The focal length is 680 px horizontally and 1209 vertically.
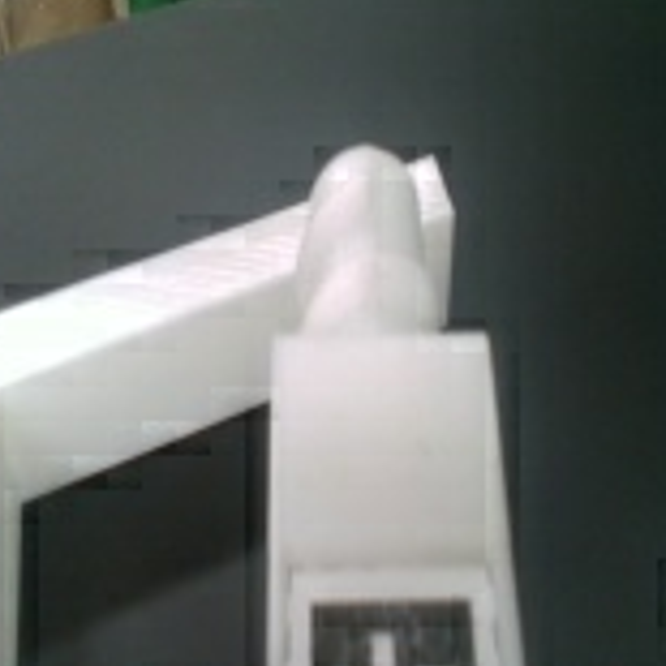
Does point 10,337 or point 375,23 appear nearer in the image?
point 10,337

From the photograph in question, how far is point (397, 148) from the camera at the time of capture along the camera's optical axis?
0.297m

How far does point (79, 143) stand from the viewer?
309 millimetres

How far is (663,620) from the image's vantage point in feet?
0.642

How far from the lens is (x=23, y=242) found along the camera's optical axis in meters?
0.283

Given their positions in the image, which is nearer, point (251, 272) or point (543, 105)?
point (251, 272)

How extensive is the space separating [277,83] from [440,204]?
0.386 feet

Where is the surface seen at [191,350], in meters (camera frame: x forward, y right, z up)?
(0.223, -0.046, -0.003)

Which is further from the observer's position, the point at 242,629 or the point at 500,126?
the point at 500,126

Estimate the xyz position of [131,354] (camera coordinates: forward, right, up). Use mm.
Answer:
(218, -64, -4)

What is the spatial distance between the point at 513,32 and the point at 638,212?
0.289 feet

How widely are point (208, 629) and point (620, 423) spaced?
0.463 feet

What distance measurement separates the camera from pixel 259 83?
0.322m

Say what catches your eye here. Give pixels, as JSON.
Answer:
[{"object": "leg", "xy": [393, 466]}]

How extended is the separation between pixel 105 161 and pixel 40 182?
0.088ft

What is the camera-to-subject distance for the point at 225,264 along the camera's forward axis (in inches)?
8.80

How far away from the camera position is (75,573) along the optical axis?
0.216m

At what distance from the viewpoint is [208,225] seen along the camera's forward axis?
0.281 meters
